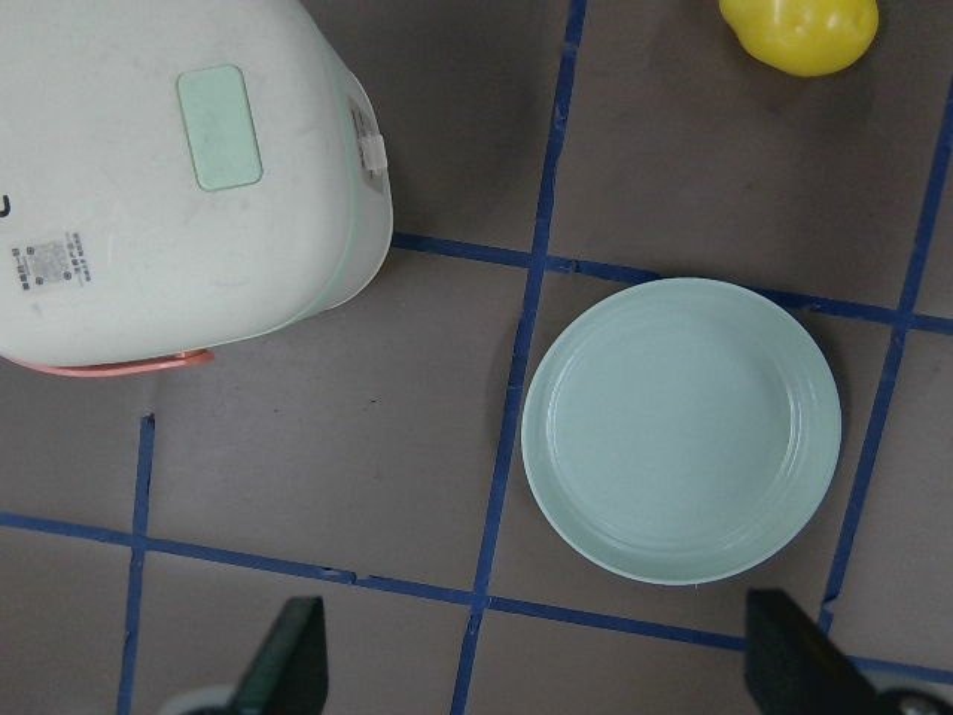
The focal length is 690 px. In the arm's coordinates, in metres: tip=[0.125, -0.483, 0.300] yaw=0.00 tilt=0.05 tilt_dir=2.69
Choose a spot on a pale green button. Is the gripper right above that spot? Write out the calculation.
Pale green button: at (213, 96)
Where the gripper would land: (521, 408)
Gap right in the picture ~ -0.116 m
Gap up in the picture ~ 0.150 m
Picture right, in the arm's axes = (cos(yaw), sin(yaw)) = (cos(0.00), sin(0.00)) = (1.000, 0.000)
Picture up, in the arm's axes = (-sin(yaw), cos(yaw)) = (0.000, 1.000)
Move = gap right * picture right + gap up * picture up = -0.116 * (1.000, 0.000) + 0.150 * (0.000, 1.000) = (-0.116, 0.150) m
Target = tip + move = (0.125, -0.483) + (-0.116, 0.150) = (0.009, -0.333) m
Length of the move = sqrt((-0.116)**2 + 0.150**2) = 0.190 m
Lined up (within 0.02 m)? 0.190 >= 0.02, so no
